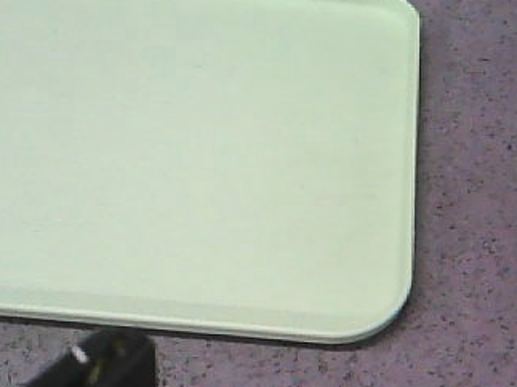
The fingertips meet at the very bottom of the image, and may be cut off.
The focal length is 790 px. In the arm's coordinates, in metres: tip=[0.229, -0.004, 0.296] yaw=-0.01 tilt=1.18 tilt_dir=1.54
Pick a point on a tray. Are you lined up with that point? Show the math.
Tray: pixel (112, 141)
Where the gripper would land if lowered vertically: below the picture
Error right in the picture ≈ -0.132 m
Error up in the picture ≈ 0.240 m
Picture right, in the arm's axes = (cos(yaw), sin(yaw)) = (cos(-0.01), sin(-0.01)) = (1.000, -0.010)
Picture up, in the arm's axes = (-sin(yaw), cos(yaw)) = (0.010, 1.000)
Move = error right × picture right + error up × picture up = -0.132 × (1.000, -0.010) + 0.240 × (0.010, 1.000) = (-0.130, 0.241) m
Target = tip + move = (0.229, -0.004) + (-0.130, 0.241) = (0.099, 0.237) m
Length of the move = √((-0.130)² + 0.241²) = 0.274 m
Lined up (within 0.02 m)? 0.274 ≥ 0.02, so no
